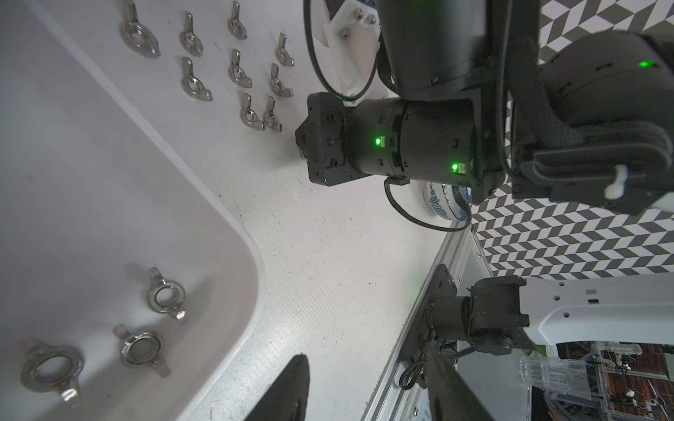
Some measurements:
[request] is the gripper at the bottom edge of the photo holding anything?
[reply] no, its dark fingers are open with nothing between them.
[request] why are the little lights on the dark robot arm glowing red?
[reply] they're not red, they're green.
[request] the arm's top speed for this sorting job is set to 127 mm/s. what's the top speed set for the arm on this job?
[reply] the arm's top speed is set to 127 mm/s.
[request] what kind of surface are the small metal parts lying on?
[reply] they're on a smooth white surface, with some down in a recessed area with a rounded corner.
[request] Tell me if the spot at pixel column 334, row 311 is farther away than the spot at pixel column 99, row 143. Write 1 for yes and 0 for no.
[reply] 1
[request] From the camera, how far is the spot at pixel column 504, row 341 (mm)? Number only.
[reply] 287
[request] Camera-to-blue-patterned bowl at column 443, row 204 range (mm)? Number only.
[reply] 403
